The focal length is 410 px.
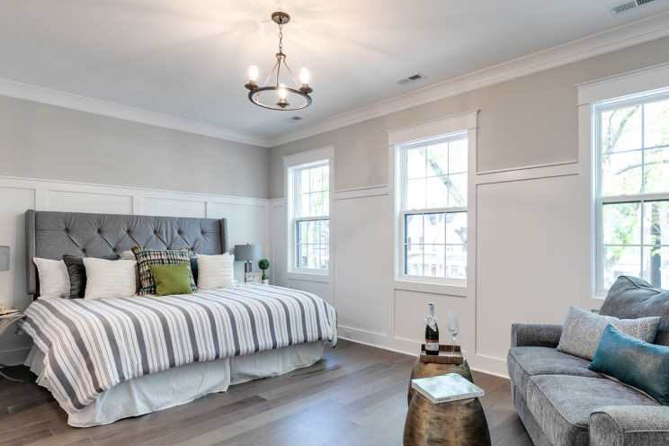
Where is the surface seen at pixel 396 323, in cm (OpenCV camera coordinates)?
(69, 108, 430)

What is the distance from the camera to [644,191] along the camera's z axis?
110 inches

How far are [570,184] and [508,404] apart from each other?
173 centimetres

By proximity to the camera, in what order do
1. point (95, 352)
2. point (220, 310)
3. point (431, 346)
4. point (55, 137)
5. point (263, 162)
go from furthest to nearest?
point (263, 162)
point (55, 137)
point (220, 310)
point (95, 352)
point (431, 346)

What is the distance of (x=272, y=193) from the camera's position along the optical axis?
6.01 m

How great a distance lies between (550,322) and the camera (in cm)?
314

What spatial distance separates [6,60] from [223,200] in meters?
2.53

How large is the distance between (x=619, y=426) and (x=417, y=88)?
348 centimetres

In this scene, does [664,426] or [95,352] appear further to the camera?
[95,352]

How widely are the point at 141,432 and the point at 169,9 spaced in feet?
8.86

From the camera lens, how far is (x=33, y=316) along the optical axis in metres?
3.55

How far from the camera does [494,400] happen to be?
2858 mm

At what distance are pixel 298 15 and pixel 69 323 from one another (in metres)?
2.58

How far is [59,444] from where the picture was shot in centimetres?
245

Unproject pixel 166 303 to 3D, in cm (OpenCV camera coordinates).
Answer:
(-134, 66, 339)

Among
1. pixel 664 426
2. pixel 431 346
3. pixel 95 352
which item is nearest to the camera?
pixel 664 426

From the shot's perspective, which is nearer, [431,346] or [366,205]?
[431,346]

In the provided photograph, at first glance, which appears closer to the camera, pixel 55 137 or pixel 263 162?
pixel 55 137

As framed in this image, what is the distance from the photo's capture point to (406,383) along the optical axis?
326 cm

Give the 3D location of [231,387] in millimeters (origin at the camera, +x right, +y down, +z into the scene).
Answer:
(-818, 1330, 3322)

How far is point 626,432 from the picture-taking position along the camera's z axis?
3.93ft

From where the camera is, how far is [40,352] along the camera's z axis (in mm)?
3616

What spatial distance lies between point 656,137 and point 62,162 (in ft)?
17.6
